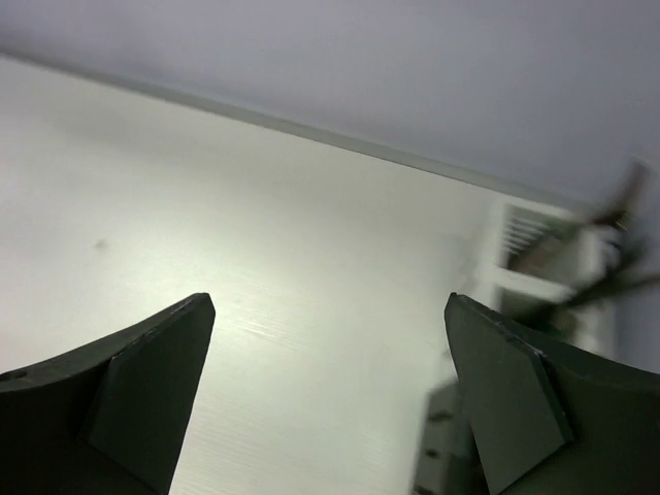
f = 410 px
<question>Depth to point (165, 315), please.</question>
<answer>roughly 4.6 inches</answer>
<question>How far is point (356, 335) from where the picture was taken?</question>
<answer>roughly 18.8 inches</answer>
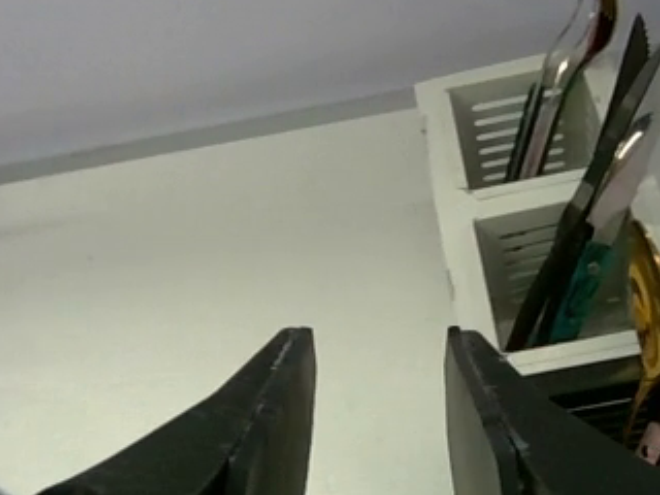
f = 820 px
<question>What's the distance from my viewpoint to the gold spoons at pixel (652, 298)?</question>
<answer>roughly 12.2 inches</answer>
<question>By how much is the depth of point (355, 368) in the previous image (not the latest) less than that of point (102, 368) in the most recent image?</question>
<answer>3.9 inches</answer>
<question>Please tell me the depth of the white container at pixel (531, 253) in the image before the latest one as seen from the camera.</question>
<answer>roughly 17.3 inches</answer>
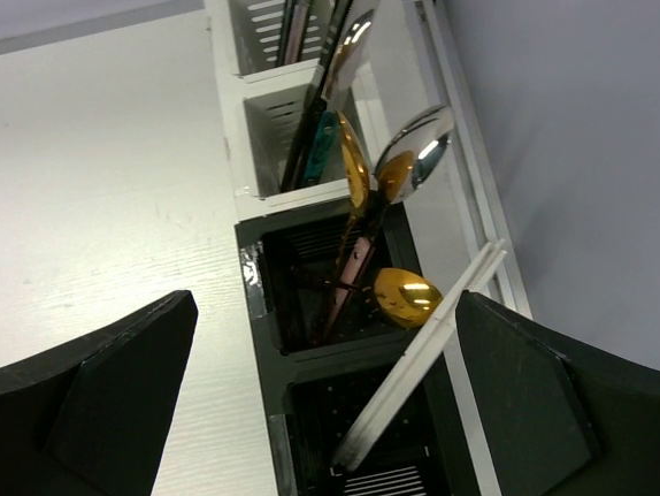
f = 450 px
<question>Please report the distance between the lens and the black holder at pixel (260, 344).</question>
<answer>roughly 10.5 inches</answer>
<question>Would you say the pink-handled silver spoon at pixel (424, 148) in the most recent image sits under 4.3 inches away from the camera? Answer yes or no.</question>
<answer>no</answer>
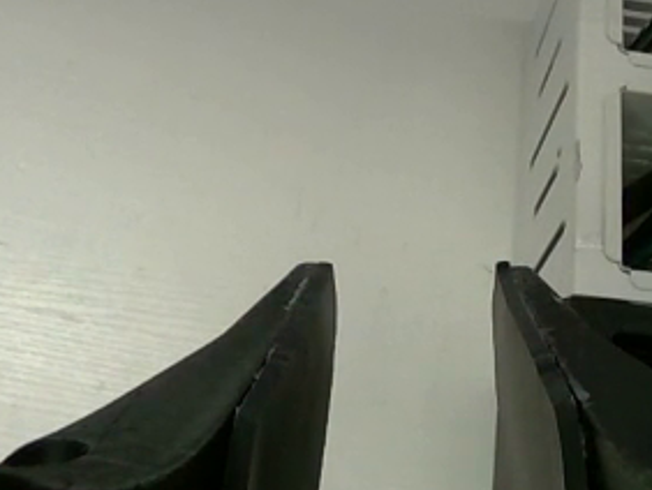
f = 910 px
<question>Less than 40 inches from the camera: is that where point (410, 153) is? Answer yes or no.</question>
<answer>yes</answer>
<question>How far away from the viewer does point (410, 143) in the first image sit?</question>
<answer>roughly 23.6 inches</answer>
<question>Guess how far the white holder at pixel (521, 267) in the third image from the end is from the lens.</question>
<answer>roughly 16.7 inches</answer>
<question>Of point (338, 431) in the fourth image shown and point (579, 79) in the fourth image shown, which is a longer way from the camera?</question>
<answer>point (338, 431) in the fourth image shown</answer>
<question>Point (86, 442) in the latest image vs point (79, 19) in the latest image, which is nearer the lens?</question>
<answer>point (86, 442) in the latest image</answer>
